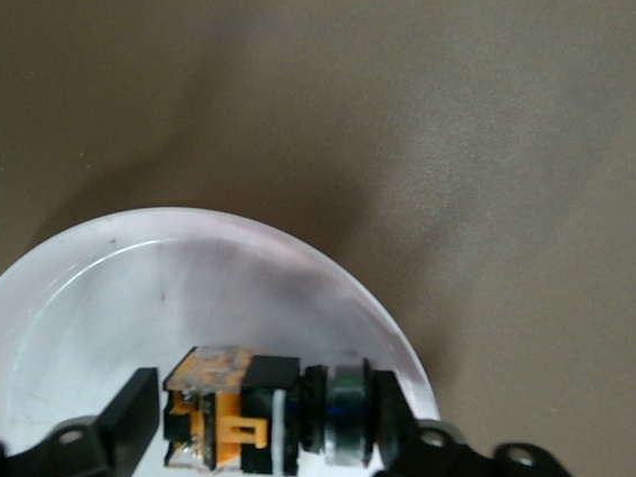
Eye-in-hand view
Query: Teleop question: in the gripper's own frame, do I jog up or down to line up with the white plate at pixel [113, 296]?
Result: up
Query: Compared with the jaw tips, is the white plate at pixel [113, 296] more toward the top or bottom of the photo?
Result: top
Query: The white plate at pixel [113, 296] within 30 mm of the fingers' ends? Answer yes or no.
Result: no
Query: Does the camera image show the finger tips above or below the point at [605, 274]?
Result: below
